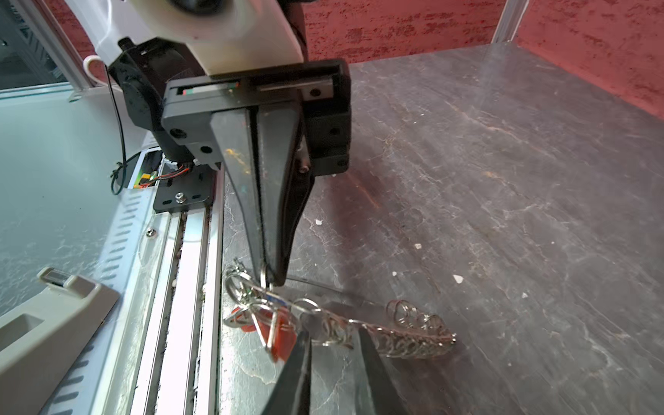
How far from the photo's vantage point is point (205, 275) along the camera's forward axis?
27.8cm

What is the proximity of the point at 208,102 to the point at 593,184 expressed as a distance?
0.46 meters

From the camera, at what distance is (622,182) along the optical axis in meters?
0.34

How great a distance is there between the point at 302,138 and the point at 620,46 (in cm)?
70.6

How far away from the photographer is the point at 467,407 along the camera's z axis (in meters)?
0.20

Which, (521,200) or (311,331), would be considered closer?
(311,331)

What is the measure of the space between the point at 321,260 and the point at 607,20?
27.63 inches

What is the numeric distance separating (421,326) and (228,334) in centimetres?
17.0

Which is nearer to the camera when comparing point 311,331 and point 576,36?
point 311,331

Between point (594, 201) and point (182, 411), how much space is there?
48.1 cm

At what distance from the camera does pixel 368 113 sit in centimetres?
45.8

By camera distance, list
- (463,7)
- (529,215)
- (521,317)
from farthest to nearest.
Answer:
(463,7)
(529,215)
(521,317)

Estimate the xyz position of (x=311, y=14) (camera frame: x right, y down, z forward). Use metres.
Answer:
(-0.046, -0.400, 0.557)

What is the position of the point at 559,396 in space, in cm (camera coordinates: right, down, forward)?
(17.4, 13.5, 20.4)

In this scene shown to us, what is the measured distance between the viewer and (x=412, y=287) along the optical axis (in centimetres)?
25.9

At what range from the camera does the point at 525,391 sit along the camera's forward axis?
0.21 meters

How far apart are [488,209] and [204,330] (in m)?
0.33

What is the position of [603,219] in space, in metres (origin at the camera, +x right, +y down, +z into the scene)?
(0.316, 0.013, 0.305)

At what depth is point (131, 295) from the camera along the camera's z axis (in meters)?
0.26

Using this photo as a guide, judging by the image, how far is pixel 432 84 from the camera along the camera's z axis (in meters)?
0.52

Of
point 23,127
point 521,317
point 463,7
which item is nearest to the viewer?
point 521,317

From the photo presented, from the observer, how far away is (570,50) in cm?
56.3

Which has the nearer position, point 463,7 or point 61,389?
point 61,389
